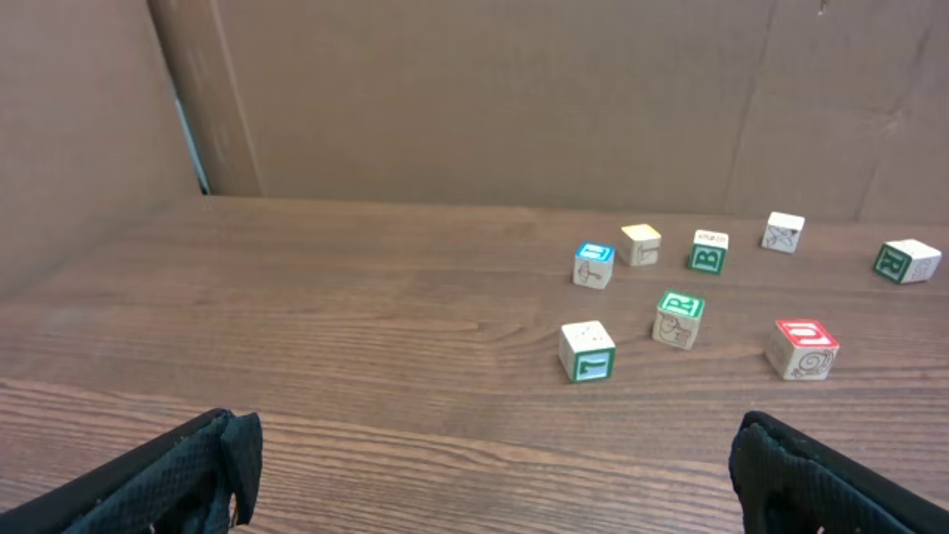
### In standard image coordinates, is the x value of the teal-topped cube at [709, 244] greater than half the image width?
Yes

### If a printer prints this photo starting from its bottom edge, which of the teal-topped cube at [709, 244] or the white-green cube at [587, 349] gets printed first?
The white-green cube

